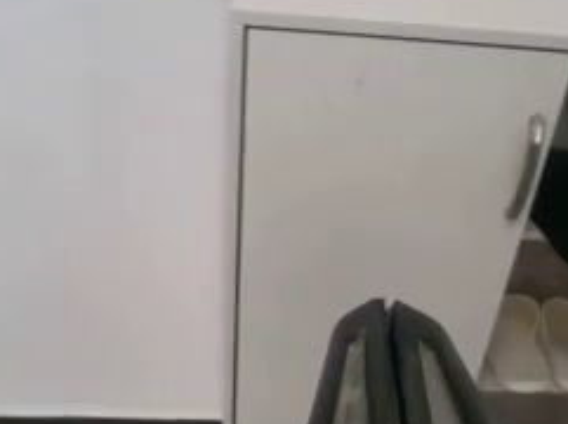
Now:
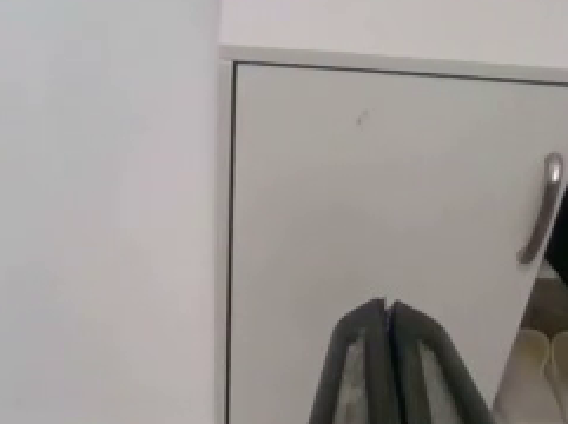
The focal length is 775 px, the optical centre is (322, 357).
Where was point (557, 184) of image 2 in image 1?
[540, 146]
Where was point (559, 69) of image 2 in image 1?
[543, 35]
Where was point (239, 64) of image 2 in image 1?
[249, 29]
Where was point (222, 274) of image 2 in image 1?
[233, 225]
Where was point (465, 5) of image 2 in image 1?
out of view
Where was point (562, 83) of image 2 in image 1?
[544, 48]
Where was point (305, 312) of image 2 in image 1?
[308, 264]
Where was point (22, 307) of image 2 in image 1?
[40, 275]
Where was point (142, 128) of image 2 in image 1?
[156, 102]
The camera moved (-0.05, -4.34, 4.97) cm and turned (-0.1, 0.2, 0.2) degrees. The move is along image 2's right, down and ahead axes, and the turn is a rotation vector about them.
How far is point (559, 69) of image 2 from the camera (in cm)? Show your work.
Match in image 1: (543, 35)
Lens distortion: small
Corrected for the turn = (543, 35) rotated by (0.1, -0.2, -0.2) degrees = (539, 33)
Shift in y = 33 - 69 = -36 px
Pixels from centre = 33 - 357 = -324 px
Depth = (focal length * move down - pixels from centre * move ahead) / shift = (775 * (-4.34) - (-324) * 4.97) / (-36) = (-3363.5 - (-1610.28)) / (-36) = -1753.22 / (-36) = 48.7 cm
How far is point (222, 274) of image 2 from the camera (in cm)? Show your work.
Match in image 1: (233, 225)
Lens distortion: small
Corrected for the turn = (233, 225) rotated by (0.1, -0.2, -0.2) degrees = (230, 224)
Shift in y = 224 - 274 = -50 px
Pixels from centre = 224 - 357 = -133 px
Depth = (focal length * move down - pixels from centre * move ahead) / shift = (775 * (-4.34) - (-133) * 4.97) / (-50) = (-3363.5 - (-661.01)) / (-50) = -2702.49 / (-50) = 54.0 cm
